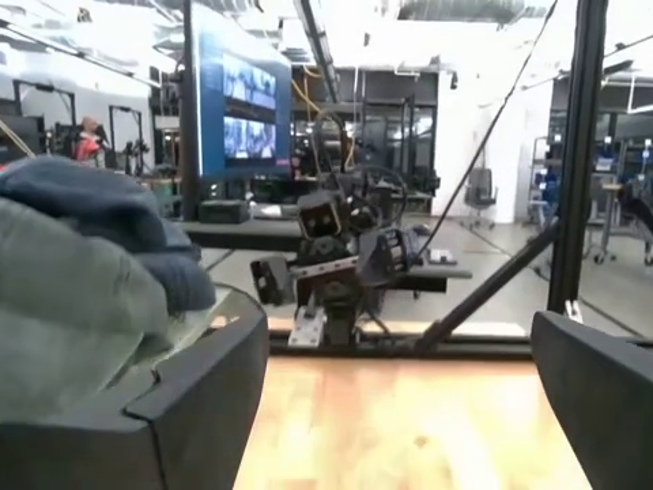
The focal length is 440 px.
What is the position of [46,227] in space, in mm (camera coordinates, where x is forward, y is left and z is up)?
(290, 176, 11)

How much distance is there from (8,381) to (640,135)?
648.2 centimetres

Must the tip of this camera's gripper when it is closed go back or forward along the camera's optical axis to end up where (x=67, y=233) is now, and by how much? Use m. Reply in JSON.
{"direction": "forward", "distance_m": 0.189}

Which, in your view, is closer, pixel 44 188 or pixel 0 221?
pixel 0 221

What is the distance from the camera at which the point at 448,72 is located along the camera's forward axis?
5.366 meters

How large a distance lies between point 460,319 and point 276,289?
34.8cm

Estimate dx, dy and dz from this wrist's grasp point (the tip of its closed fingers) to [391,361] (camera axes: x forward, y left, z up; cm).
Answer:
(59.9, -8.8, -16.8)

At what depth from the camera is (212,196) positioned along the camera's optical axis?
1.242m

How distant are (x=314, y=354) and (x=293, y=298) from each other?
10.18 inches

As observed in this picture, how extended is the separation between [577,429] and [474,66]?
5.945 m

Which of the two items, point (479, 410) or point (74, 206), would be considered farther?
point (479, 410)

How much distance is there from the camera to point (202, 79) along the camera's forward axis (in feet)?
3.563

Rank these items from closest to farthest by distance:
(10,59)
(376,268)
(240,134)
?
(376,268)
(240,134)
(10,59)

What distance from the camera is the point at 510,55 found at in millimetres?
5195

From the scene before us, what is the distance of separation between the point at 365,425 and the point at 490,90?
5.683m

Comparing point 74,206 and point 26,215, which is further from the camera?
point 74,206

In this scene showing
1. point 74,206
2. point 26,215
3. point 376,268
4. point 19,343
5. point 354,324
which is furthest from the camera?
point 354,324

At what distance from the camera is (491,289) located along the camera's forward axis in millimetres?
691

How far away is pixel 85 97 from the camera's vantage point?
5331 millimetres

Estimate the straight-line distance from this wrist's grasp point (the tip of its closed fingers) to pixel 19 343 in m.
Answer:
0.236

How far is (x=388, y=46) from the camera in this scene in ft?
17.232

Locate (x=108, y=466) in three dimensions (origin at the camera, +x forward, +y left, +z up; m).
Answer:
(0.051, 0.025, -0.025)

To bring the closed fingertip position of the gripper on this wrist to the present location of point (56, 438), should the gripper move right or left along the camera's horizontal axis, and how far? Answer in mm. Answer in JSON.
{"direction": "left", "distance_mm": 44}

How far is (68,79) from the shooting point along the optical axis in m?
5.351

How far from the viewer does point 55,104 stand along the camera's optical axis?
5180 millimetres

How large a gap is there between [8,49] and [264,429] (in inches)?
241.76

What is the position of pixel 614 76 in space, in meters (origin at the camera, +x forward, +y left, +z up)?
(4.999, -3.434, 2.008)
